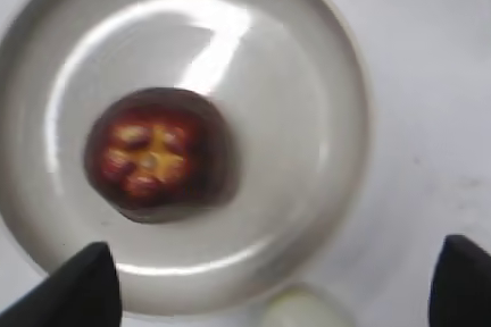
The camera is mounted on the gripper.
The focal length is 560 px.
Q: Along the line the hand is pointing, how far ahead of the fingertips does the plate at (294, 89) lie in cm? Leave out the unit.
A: 18.5
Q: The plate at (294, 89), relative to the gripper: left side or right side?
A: right
